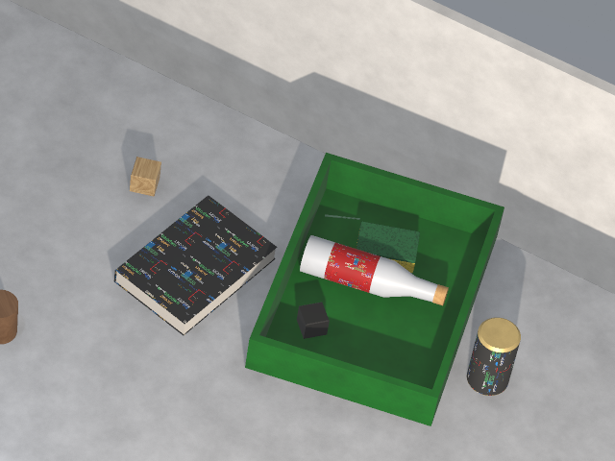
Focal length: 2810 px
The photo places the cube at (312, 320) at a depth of 14.2 ft.
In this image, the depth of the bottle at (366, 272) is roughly 14.4 ft.
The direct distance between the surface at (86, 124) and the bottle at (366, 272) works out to 1.8 ft.
